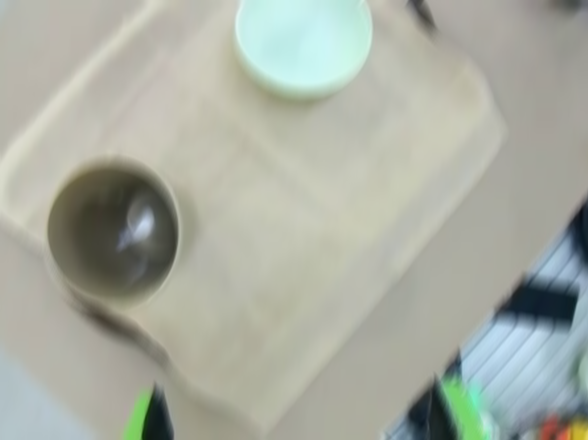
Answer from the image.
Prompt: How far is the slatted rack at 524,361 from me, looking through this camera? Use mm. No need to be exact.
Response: 624 mm.

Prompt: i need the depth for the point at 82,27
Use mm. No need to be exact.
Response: 416 mm.

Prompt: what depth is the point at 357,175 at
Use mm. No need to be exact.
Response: 438 mm.

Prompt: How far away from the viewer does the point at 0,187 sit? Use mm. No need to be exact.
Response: 395 mm.

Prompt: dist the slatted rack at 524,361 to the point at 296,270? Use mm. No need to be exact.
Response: 416 mm.

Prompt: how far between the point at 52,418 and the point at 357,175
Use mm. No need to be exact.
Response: 392 mm.

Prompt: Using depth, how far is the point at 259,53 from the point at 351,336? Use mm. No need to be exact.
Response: 274 mm.

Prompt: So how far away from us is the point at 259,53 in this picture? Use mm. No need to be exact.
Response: 392 mm.

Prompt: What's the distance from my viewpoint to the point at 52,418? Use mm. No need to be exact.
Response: 421 mm.

